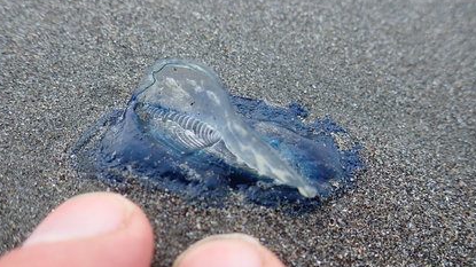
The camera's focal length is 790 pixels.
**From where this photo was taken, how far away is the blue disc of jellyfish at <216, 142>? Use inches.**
About 4.6 inches from the camera.

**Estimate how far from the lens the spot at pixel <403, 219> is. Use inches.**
Roughly 4.5 inches.

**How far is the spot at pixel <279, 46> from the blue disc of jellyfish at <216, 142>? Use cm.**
They're about 3.4 centimeters apart.

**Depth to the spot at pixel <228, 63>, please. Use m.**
About 0.138 meters from the camera.

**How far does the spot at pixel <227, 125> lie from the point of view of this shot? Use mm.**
118 millimeters or so.

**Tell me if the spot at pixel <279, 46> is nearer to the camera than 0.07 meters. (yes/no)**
no

